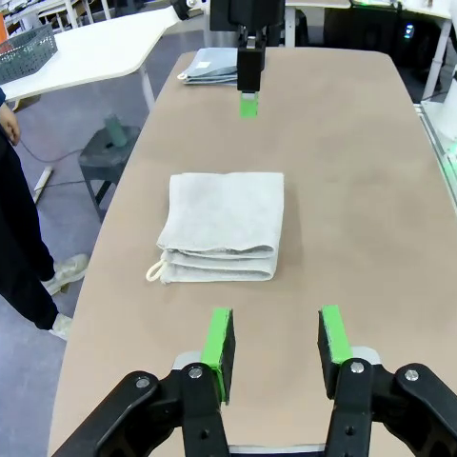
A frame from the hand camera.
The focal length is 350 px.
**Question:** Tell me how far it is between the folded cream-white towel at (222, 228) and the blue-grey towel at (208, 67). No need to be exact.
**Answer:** 0.50 metres

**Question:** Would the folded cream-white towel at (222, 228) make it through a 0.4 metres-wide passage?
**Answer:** yes

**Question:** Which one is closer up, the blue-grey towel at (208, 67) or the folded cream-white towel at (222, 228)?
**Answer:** the folded cream-white towel

